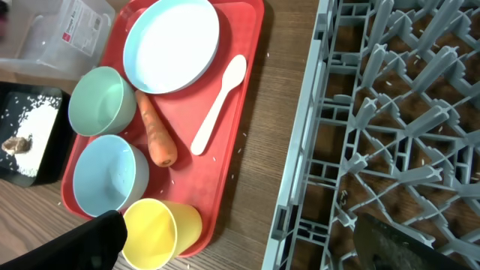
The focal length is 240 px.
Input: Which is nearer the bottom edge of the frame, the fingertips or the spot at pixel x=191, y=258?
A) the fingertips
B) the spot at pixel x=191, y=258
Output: B
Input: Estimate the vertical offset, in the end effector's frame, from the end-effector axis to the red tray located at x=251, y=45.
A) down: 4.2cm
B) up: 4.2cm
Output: B
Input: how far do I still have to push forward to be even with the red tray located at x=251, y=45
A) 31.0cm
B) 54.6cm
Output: A
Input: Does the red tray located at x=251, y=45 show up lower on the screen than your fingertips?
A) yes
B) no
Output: B
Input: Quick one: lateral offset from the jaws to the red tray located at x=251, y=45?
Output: right: 1.8cm
